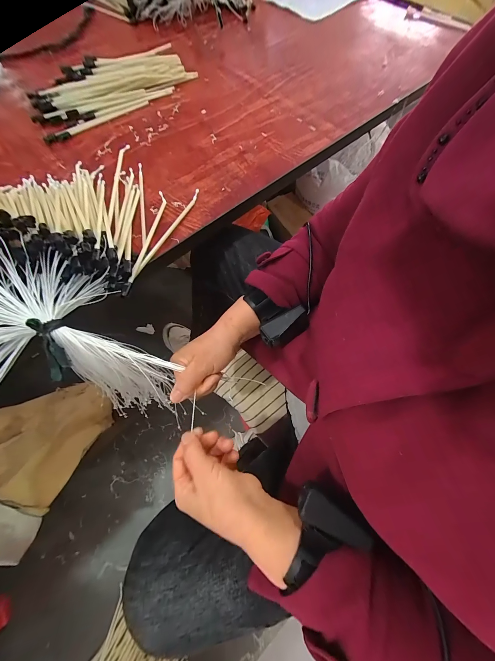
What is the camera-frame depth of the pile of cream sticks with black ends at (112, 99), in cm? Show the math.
Edge pixels: (32, 118), (179, 56)
Real size across the view ≈ 34.1 cm
Size in pixels = √((179 - 32)² + (118 - 56)²) = 160 px
Focal length ≈ 250 px
Depth = focal length · real size / size in pixels = 250 · 34.1 / 160 = 53.3 cm
